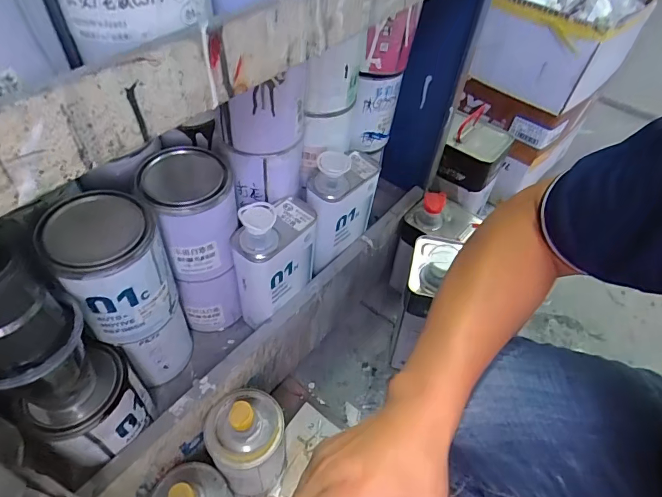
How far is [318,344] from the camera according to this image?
81.5 cm

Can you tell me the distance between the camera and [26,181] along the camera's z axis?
216 millimetres

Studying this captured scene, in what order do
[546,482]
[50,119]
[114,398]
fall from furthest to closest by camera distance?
[114,398], [546,482], [50,119]

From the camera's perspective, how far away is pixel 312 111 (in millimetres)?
535

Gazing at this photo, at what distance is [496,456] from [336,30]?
35.5 centimetres

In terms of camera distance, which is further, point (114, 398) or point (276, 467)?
point (276, 467)

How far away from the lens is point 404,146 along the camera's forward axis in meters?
0.782

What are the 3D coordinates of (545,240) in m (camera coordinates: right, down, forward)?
(0.165, -0.006, 0.332)

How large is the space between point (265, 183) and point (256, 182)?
0.011m

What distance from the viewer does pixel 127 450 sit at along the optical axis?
47.5 cm

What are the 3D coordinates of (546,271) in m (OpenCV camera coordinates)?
(0.173, 0.018, 0.344)

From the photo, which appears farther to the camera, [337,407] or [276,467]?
[337,407]

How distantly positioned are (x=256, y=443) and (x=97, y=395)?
0.644 feet

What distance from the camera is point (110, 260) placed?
38.3 cm

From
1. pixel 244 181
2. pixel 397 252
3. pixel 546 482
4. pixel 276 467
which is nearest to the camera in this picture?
pixel 546 482

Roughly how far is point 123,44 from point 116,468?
434 millimetres

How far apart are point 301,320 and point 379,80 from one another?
0.359m

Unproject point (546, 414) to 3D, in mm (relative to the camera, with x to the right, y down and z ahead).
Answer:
(176, 136, 348)

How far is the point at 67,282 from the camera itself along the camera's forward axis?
0.378m

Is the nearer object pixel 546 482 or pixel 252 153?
pixel 546 482

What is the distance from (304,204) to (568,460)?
38.6 centimetres

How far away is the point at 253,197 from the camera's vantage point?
548mm

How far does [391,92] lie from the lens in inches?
24.63
